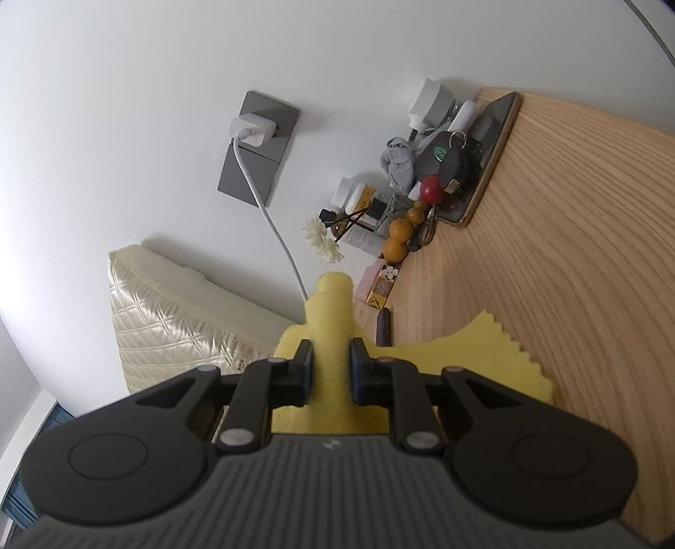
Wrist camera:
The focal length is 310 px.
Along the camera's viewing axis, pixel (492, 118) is 24.7 centimeters out.
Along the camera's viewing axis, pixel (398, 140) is 36.1 centimeters out.
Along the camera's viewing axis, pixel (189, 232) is 55.3 centimeters out.
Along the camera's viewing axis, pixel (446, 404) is 7.8 centimeters out.
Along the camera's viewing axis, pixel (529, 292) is 14.0 centimeters out.
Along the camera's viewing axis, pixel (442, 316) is 22.5 centimeters out.
